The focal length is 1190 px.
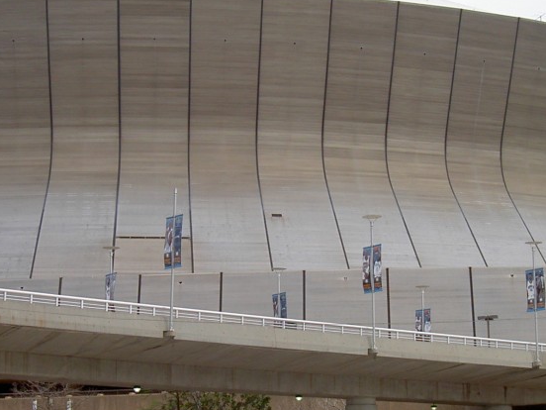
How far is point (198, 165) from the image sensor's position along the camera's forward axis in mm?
65141

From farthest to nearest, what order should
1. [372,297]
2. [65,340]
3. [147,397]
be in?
[147,397] > [372,297] > [65,340]

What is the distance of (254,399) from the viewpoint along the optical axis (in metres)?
55.6

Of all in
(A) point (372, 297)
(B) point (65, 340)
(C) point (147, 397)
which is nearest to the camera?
(B) point (65, 340)

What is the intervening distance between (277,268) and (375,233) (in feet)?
21.4

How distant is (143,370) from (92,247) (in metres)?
17.7

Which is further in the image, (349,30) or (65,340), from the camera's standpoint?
(349,30)

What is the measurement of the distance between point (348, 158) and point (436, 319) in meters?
11.3

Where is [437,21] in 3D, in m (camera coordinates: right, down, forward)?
(9.16, -10.21, 66.58)

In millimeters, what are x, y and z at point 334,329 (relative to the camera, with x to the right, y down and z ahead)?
(2979, 5984, 57236)

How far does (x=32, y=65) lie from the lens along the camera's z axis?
212 feet

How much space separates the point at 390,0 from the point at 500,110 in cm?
943

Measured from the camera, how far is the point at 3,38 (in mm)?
64340

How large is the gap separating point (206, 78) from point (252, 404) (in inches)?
752

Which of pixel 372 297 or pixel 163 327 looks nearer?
pixel 163 327

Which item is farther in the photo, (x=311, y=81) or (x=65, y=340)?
(x=311, y=81)

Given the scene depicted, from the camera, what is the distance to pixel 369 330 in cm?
4864

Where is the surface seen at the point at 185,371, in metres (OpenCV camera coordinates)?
(-3.38, 6.43, 45.69)

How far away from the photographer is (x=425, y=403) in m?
58.9

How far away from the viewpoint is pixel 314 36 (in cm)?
6533

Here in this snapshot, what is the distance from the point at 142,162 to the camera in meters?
65.0

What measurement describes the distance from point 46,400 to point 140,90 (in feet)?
58.5

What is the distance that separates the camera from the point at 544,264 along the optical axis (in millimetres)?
64062
